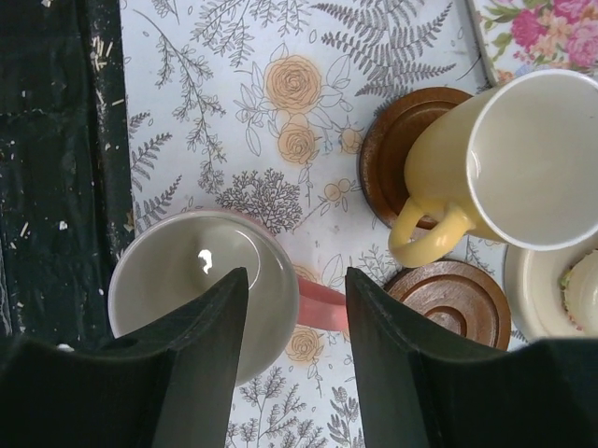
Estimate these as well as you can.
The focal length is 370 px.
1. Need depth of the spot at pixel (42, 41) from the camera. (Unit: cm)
24.0 centimetres.
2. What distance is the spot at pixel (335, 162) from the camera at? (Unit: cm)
26.4 centimetres.
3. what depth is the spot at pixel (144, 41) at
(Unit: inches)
9.6 inches.
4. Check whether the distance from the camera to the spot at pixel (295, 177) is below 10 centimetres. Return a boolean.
False
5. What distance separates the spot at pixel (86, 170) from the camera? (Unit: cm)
25.1 centimetres.
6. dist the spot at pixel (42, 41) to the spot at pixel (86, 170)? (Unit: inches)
3.4 inches.
